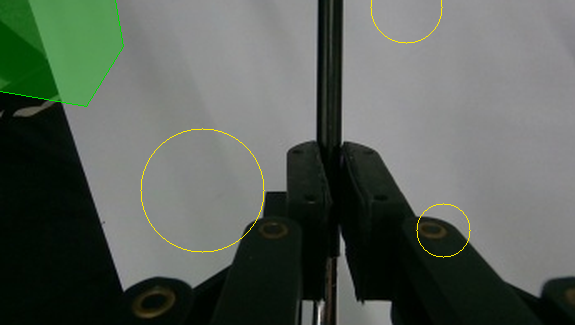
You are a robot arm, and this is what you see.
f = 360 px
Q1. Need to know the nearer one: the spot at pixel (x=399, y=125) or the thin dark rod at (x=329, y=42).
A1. thin dark rod at (x=329, y=42)

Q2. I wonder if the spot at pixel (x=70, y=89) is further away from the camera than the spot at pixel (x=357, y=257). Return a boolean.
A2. True

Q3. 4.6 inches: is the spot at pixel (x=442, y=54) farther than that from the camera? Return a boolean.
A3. True

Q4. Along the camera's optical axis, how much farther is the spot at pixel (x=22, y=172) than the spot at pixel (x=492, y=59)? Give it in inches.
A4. 3.2

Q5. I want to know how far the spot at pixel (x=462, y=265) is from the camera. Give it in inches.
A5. 2.4

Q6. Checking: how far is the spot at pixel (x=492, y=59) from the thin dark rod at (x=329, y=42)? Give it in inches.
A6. 6.1

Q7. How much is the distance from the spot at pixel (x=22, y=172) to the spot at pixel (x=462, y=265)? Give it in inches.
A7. 12.4

